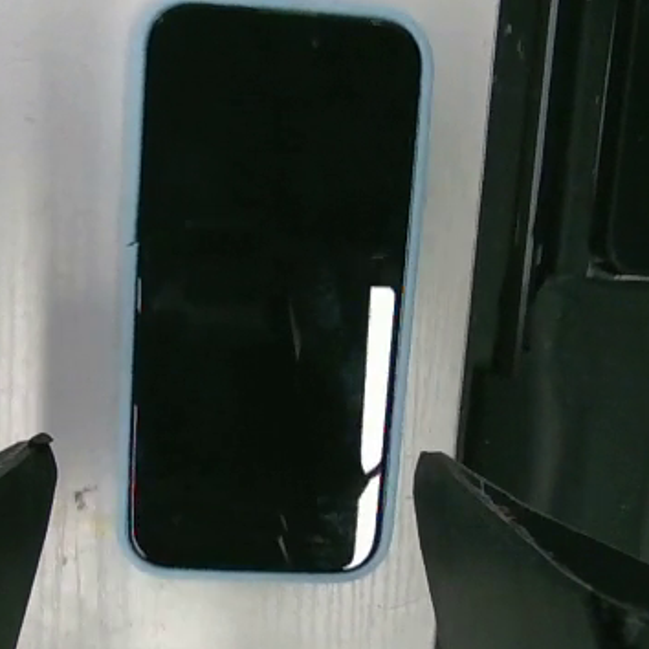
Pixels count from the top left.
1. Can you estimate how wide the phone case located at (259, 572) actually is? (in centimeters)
roughly 7.3 cm
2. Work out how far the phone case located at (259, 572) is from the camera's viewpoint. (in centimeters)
roughly 20.9 cm
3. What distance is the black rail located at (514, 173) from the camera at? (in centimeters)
roughly 20.2 cm
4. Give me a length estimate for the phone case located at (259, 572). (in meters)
roughly 0.152 m
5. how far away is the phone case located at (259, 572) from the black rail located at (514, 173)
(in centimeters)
roughly 13.5 cm
